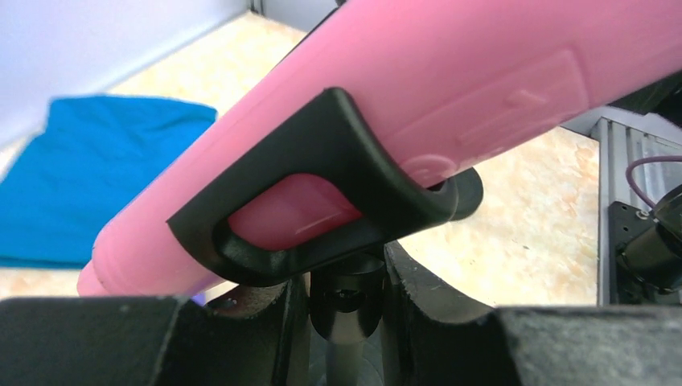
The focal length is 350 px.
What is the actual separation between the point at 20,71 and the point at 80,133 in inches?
4.69

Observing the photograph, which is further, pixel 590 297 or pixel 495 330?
pixel 590 297

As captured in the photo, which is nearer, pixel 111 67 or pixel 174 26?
pixel 111 67

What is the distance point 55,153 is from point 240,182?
0.473 m

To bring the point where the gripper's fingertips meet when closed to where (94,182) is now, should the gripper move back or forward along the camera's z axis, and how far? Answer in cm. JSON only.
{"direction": "forward", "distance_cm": 23.4}

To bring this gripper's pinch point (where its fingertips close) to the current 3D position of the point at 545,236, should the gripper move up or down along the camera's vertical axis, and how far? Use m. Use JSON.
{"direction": "down", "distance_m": 0.035}

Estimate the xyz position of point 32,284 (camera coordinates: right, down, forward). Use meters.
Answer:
(-0.299, 0.087, 0.328)

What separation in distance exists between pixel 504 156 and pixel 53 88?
65.6 cm

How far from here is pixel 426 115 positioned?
0.155 feet

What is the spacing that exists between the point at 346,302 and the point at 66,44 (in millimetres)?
585

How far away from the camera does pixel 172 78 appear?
551 millimetres

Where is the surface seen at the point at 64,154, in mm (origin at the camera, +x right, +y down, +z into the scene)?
(-329, -45, 401)

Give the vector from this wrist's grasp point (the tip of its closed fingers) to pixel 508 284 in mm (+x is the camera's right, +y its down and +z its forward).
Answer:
(182, 83, 238)

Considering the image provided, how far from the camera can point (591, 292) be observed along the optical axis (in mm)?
392

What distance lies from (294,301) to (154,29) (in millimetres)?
665

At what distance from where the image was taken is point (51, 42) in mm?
456

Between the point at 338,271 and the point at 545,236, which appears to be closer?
the point at 338,271

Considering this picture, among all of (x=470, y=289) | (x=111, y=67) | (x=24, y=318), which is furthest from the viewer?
(x=111, y=67)

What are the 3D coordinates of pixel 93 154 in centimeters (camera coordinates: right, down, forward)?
(-30.1, -4.5, 40.9)

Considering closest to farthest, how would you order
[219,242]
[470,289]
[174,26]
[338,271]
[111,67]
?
[219,242] < [338,271] < [470,289] < [111,67] < [174,26]

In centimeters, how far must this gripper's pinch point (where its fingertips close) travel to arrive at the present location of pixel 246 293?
7.2

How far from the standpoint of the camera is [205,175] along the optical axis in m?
0.063

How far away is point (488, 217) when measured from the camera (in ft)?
1.460

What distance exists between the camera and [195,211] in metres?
0.062

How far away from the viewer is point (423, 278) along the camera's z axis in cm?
9.5

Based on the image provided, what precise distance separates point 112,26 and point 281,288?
61.2 cm

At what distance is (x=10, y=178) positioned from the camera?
0.368 m
